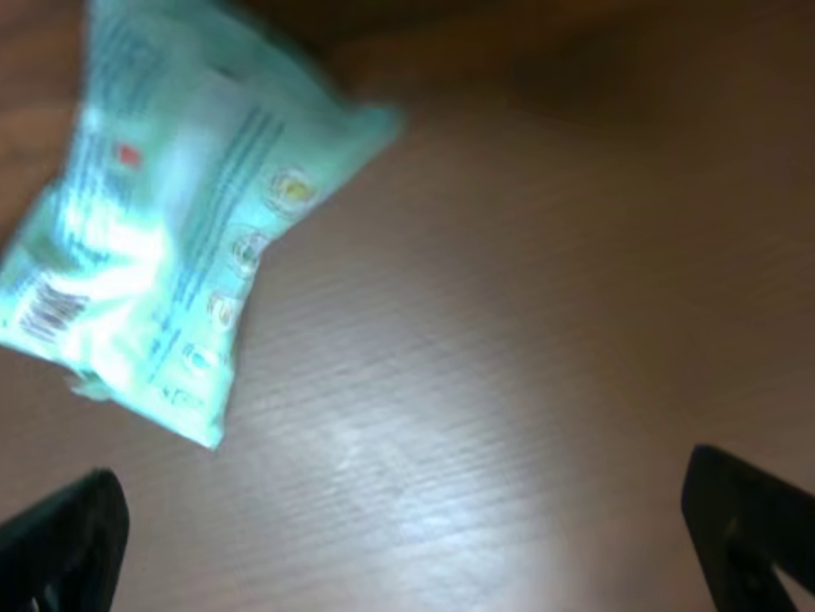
**Question:** How wide must the gripper open to fit around the barcode? (in inches)
**Answer:** 0.5 inches

